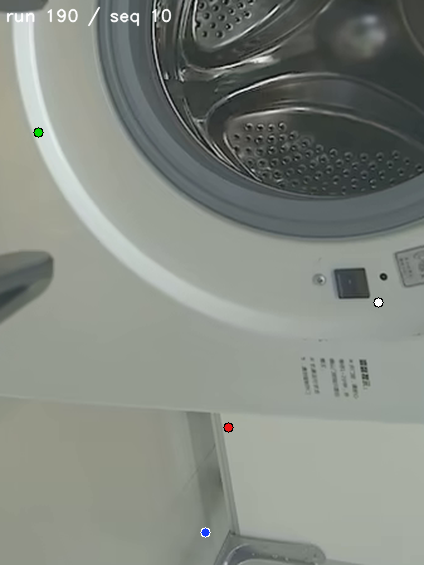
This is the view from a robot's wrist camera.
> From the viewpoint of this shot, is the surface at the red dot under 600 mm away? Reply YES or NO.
NO
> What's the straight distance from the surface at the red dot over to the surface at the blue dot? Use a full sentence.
distance from the surface at the red dot to the surface at the blue dot is roughly 244 mm
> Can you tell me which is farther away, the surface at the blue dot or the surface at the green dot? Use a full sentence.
For the surface at the blue dot versus the surface at the green dot, the deeper object is the surface at the blue dot.
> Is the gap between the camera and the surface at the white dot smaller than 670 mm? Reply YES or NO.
YES
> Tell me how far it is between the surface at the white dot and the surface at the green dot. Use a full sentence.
As the crow flies, the surface at the white dot to the surface at the green dot is 302 mm.
